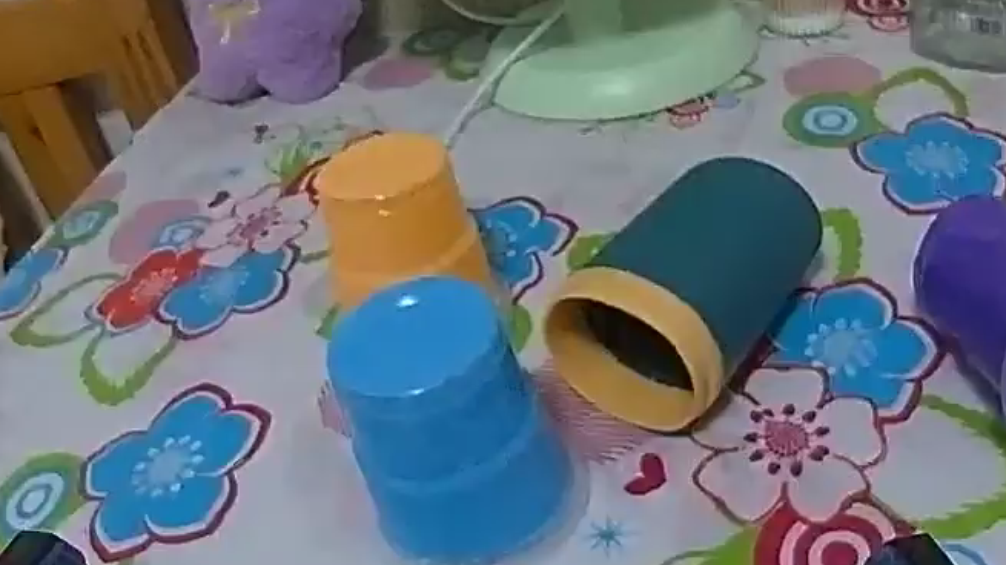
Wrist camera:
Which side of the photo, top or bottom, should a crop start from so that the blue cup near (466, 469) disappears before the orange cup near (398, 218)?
Bottom.
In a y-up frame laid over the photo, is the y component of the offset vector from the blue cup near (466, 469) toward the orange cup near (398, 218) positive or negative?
Positive.
